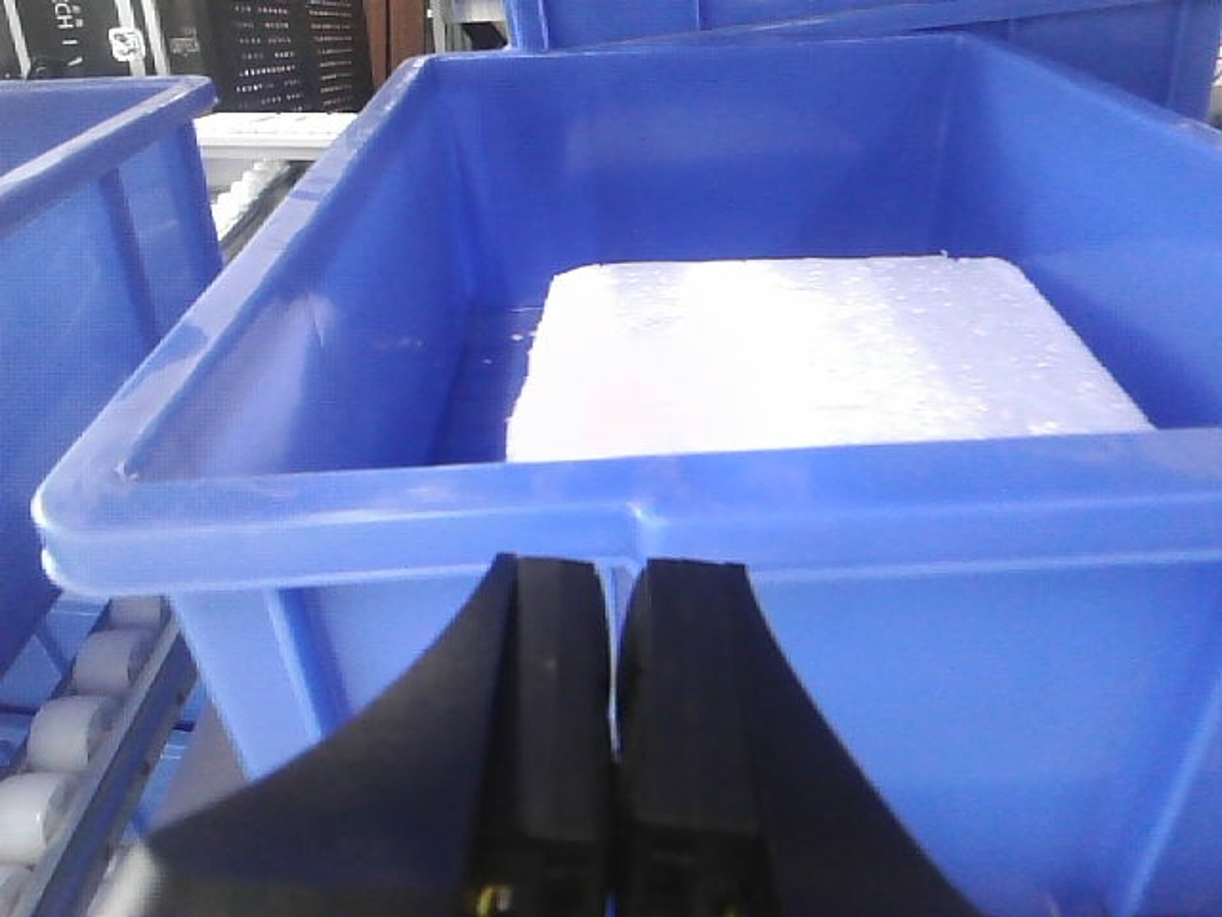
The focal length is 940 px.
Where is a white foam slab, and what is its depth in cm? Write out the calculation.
Position in the image: (820, 354)
Endpoints: (527, 365), (1078, 337)
Size in pixels = √((1078 - 527)² + (365 - 337)²) = 552 px
Actual size ≈ 23.7 cm
Distance = focal length × actual size / size in pixels = 940 × 23.7 / 552 = 40.4 cm
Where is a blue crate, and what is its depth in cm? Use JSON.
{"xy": [953, 633], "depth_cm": 19.9}
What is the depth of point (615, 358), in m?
0.42
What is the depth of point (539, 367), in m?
0.41
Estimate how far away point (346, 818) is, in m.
0.07
